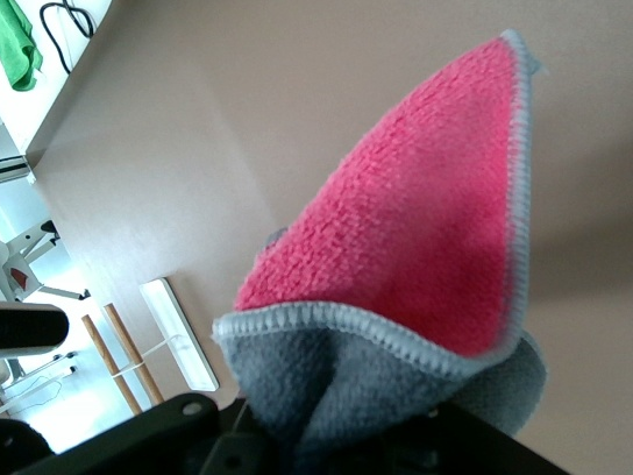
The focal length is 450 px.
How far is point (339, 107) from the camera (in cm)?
47.4
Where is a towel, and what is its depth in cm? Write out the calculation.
Pixel: (383, 285)
Endpoints: (259, 255), (528, 249)
Size in pixels = √((528 − 259)² + (255 − 249)²) = 269 px
True size ≈ 6.9 cm
Depth = focal length × true size / size in pixels = 450 × 6.9 / 269 = 11.5 cm
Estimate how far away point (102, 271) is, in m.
1.02
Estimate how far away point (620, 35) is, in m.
0.31
